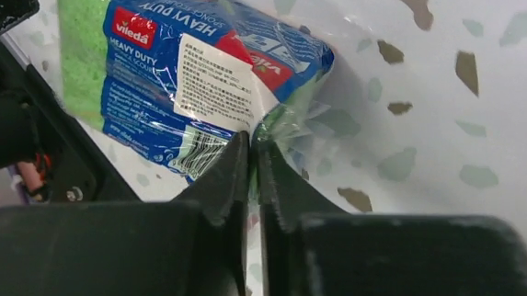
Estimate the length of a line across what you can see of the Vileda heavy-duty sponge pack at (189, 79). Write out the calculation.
Physical span ≈ 11.8 cm
Endpoints: (59, 16), (299, 132)
Span in the image = √((299 − 59)² + (132 − 16)²) = 267 px
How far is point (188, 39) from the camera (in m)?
0.13
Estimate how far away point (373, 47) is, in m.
0.16
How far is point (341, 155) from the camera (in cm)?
18.2
